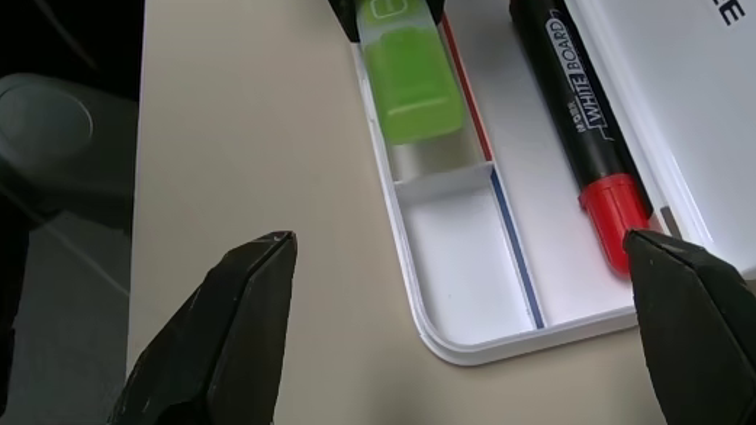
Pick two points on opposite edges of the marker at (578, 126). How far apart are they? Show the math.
Real size ≈ 1.7 cm
Endpoints: (559, 134), (606, 117)
Apparent size = √((606 - 559)² + (134 - 117)²) = 50 px
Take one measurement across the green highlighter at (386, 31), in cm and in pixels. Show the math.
Real size ≈ 2.5 cm
Endpoints: (360, 38), (433, 20)
Apparent size = √((433 - 360)² + (38 - 20)²) = 75 px
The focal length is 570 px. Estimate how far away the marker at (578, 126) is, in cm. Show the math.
Distance = focal length · real size / apparent size = 570 · 1.7 / 50 = 19.4 cm
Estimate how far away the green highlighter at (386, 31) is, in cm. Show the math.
Distance = focal length · real size / apparent size = 570 · 2.5 / 75 = 19.0 cm
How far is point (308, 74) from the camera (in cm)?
23.3
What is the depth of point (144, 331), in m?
0.19
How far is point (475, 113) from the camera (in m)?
0.21
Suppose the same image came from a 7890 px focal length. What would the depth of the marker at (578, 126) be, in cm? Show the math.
Distance = focal length · real size / apparent size = 7890 · 1.7 / 50 = 268.3 cm
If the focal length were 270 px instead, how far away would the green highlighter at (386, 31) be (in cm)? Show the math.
Distance = focal length · real size / apparent size = 270 · 2.5 / 75 = 9.0 cm
